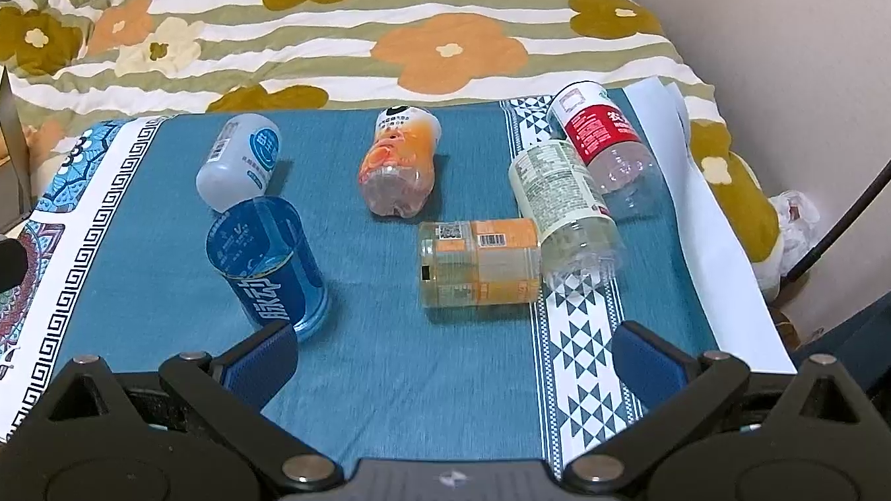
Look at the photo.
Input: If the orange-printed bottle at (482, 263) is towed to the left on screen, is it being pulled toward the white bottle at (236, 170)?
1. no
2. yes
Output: 2
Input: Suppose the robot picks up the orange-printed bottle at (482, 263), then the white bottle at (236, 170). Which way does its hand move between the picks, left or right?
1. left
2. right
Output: 1
